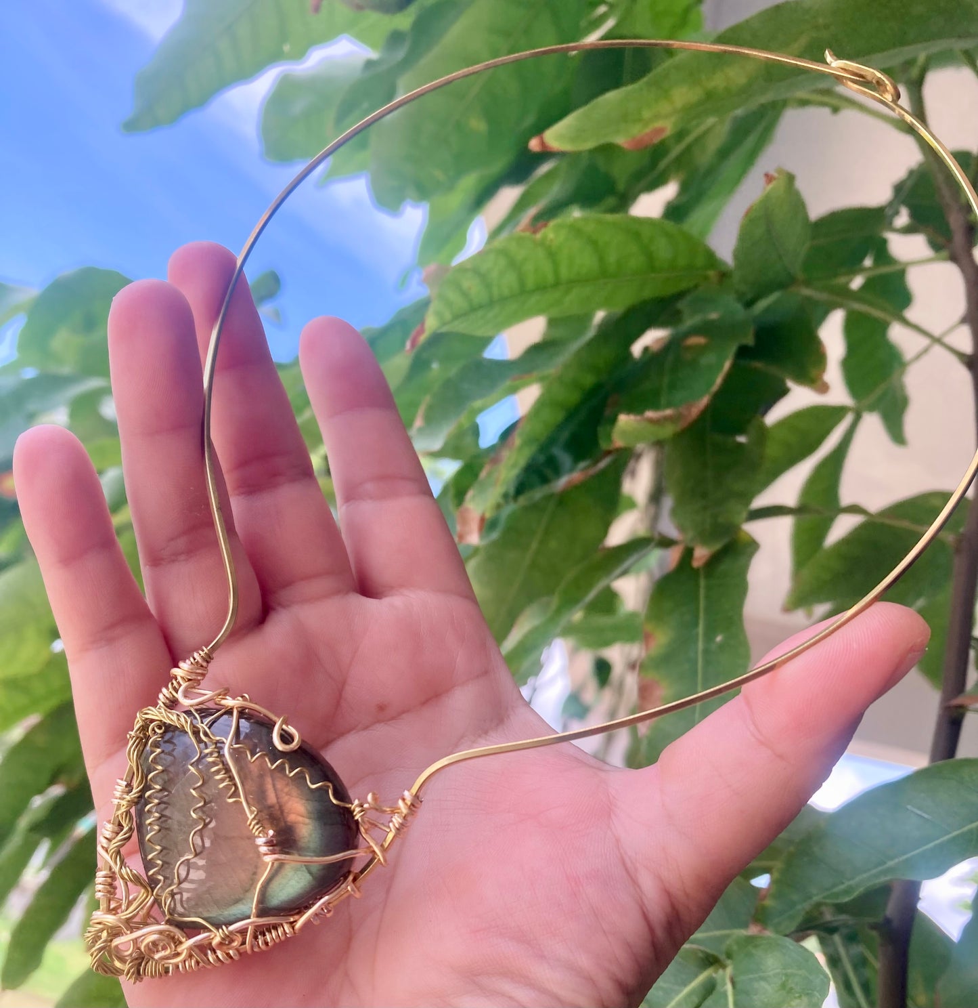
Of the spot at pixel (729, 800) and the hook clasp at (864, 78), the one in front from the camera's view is the spot at pixel (729, 800).
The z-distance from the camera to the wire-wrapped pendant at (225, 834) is twenty centimetres.
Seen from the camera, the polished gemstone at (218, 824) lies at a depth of twenty centimetres.
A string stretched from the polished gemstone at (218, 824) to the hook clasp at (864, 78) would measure eighteen centimetres.
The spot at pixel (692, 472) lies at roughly twenty-four centimetres from the camera.
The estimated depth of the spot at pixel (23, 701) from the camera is twenty-four centimetres.
